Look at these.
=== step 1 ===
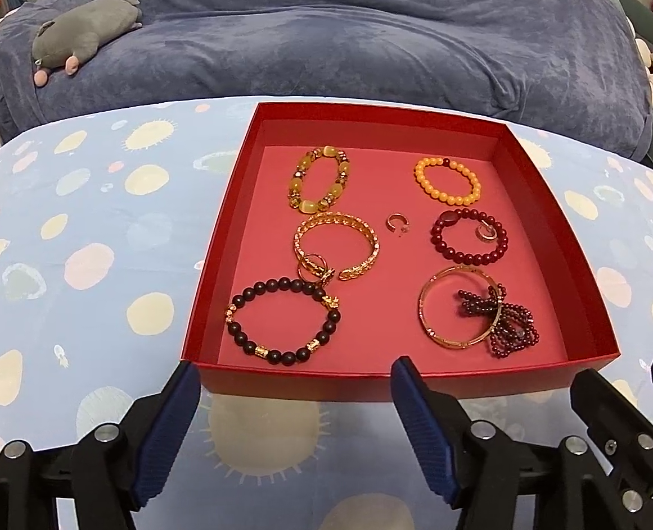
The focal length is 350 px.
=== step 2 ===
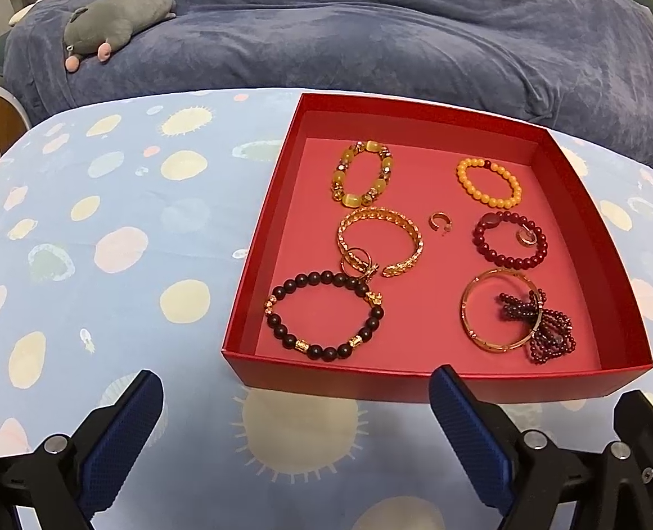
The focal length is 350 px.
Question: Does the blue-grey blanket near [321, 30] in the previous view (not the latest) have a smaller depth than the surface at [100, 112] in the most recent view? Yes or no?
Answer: no

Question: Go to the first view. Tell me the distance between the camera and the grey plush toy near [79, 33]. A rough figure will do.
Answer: 25 inches

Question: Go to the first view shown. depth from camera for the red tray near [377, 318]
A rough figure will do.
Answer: 8 inches

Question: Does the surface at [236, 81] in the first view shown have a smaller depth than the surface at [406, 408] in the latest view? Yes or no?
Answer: no

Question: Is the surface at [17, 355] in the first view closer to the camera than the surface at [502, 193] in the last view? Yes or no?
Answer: yes

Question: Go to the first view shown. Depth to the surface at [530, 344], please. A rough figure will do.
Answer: 8 inches

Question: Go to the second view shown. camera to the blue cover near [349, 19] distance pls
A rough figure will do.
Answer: 29 inches

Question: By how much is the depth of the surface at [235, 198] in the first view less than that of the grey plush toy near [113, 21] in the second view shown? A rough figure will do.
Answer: 18 inches

